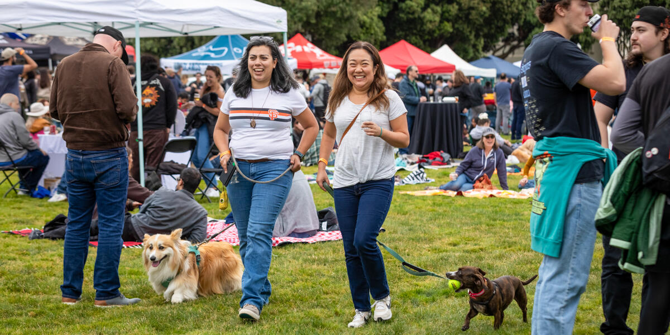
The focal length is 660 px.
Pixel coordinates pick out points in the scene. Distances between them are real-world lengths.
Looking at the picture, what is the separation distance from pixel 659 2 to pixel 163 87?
42.7ft

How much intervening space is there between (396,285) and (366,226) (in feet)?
4.93

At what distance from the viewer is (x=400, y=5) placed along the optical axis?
123 feet

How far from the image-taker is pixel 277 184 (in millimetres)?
4336

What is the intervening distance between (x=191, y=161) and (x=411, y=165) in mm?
5021

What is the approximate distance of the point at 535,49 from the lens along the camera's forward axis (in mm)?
2936

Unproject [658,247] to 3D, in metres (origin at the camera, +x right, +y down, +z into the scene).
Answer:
(1.29, 0.32, 2.63)

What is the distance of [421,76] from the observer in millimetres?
27625

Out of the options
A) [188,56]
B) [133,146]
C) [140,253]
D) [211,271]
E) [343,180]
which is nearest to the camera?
[343,180]

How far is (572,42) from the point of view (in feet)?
9.64

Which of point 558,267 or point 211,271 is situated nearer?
point 558,267

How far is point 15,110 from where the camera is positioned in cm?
1035

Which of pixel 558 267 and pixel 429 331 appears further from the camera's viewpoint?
pixel 429 331

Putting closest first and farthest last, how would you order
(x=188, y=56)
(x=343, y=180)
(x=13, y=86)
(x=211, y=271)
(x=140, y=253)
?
1. (x=343, y=180)
2. (x=211, y=271)
3. (x=140, y=253)
4. (x=13, y=86)
5. (x=188, y=56)

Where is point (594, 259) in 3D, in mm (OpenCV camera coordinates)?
(2248, 801, 5746)

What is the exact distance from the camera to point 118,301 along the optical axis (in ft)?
15.8

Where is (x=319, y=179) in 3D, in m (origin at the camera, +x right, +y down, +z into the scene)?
(-0.10, 0.08, 4.17)

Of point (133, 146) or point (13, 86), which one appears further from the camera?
point (13, 86)

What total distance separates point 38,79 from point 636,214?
1646 centimetres

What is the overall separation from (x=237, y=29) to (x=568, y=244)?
8849 mm

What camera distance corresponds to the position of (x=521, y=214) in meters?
8.36

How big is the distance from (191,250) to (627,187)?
3.35 metres

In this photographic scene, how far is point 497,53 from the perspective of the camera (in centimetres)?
4916
